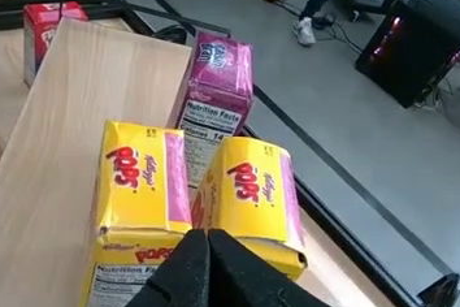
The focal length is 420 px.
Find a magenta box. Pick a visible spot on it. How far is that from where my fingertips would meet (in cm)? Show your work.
Where the fingertips would meet: pixel (211, 246), depth ~ 10.9 cm
Magenta box: pixel (216, 106), depth ~ 26.0 cm
Ahead = object depth - fingertip depth = 26.0 - 10.9 = 15.1 cm
Right of the fingertips ~ 1.8 cm
Down from the fingertips ~ -6.0 cm
Total distance = sqrt(ahead**2 + right**2 + down**2) = sqrt(15.1**2 + 1.8**2 + (-6.0)**2) = 16.3 cm
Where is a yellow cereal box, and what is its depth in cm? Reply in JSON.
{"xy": [244, 204], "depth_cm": 19.0}
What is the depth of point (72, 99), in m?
0.406
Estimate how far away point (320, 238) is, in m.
0.566
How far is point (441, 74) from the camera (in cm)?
259.1
